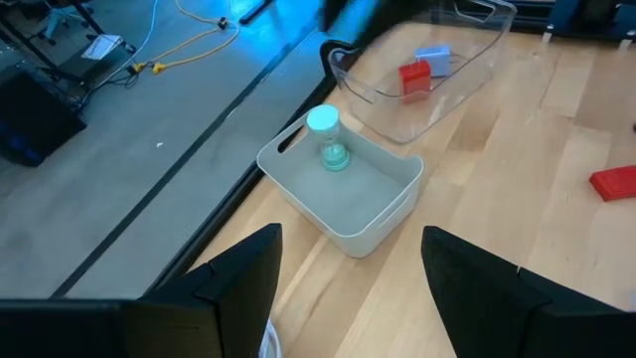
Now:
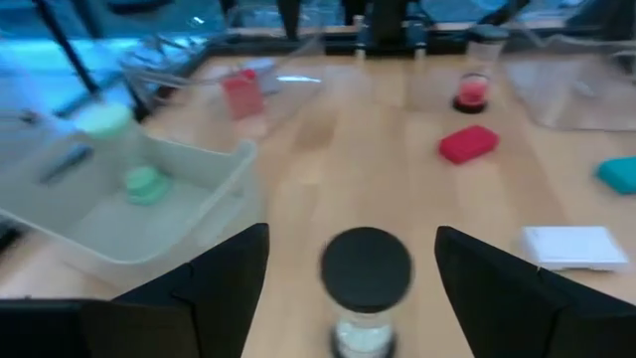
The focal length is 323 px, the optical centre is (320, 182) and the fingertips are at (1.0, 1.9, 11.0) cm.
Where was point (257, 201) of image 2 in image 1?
[414, 194]
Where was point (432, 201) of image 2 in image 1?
[563, 233]
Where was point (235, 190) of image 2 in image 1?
[403, 197]
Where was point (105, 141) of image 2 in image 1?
[321, 133]
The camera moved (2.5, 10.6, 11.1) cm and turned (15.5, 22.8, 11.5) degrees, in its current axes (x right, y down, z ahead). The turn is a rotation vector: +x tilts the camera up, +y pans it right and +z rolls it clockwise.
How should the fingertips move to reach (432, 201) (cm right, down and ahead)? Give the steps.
In image 1: (563, 233)
Lens distortion: small
With the camera's turn undone = (563, 233) rotated by (-15.5, -22.8, -11.5) degrees = (422, 277)
Disparity in y = 277 − 201 = 76 px
Pixels from centre = 277 − 182 = 95 px
Depth = (focal length × move down − pixels from centre × move ahead) ÷ disparity = (323 × 10.6 − 95 × 11.1) ÷ 76 = (3423.8 − 1054.5) ÷ 76 = 2369.3 ÷ 76 = 31.2 cm
Right of the camera = (x − centre x) × depth ÷ focal length = (432 − 320) × 31.2 ÷ 323 = 10.8 cm
Down from the camera = (y − centre y) × depth ÷ focal length = (201 − 182) × 31.2 ÷ 323 = 1.8 cm
Offset = (right, down, depth) − fingertips = (10.8, 1.8, 31.2) − (1.0, 1.9, 11.0) = (9.8, -0.1, 20.2) cm
Between the fingers? no
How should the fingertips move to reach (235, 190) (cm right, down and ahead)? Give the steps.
In image 1: (403, 197)
Lens distortion: small
With the camera's turn undone = (403, 197) rotated by (-15.5, -22.8, -11.5) degrees = (284, 283)
Disparity in y = 283 − 190 = 93 px
Pixels from centre = 283 − 182 = 101 px
Depth = (focal length × move down − pixels from centre × move ahead) ÷ disparity = (323 × 10.6 − 101 × 11.1) ÷ 93 = (3423.8 − 1121.1) ÷ 93 = 2302.7 ÷ 93 = 24.8 cm
Right of the camera = (x − centre x) × depth ÷ focal length = (235 − 320) × 24.8 ÷ 323 = -6.5 cm
Down from the camera = (y − centre y) × depth ÷ focal length = (190 − 182) × 24.8 ÷ 323 = 0.6 cm
Offset = (right, down, depth) − fingertips = (-6.5, 0.6, 24.8) − (1.0, 1.9, 11.0) = (-7.5, -1.3, 13.8) cm
Between the fingers? no
